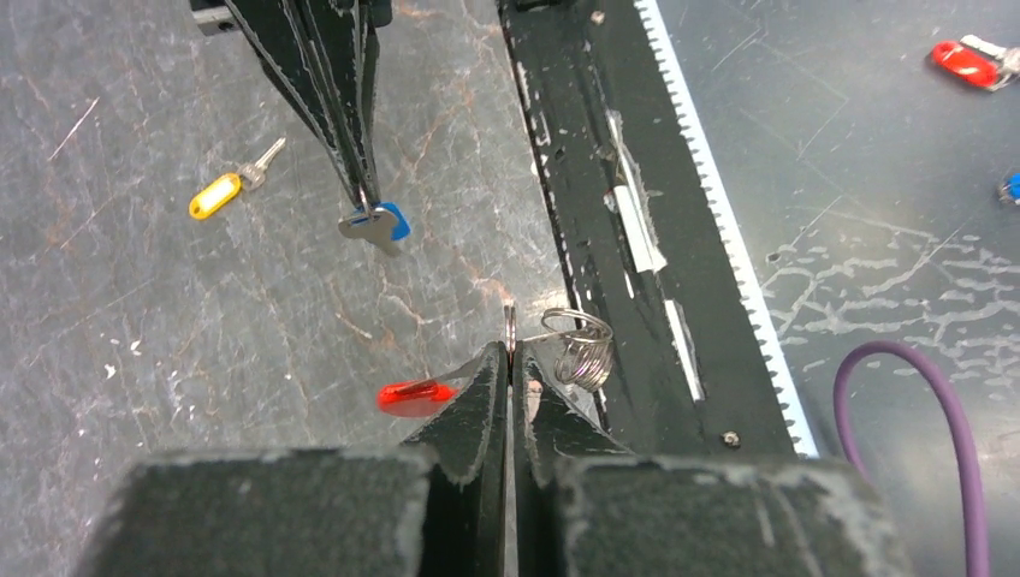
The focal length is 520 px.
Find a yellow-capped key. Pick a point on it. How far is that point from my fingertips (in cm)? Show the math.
Where the fingertips would meet: pixel (511, 355), depth ≈ 14.9 cm
Yellow-capped key: pixel (221, 191), depth ≈ 41.6 cm
Ahead = object depth − fingertip depth = 41.6 − 14.9 = 26.7 cm
Right of the fingertips ≈ -23.7 cm
Down from the fingertips ≈ -9.8 cm
Distance = √(ahead² + right² + down²) = √(26.7² + (-23.7)² + (-9.8)²) = 37.0 cm
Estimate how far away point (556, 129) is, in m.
0.414
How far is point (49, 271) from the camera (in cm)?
41.7
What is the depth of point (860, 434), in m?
0.331
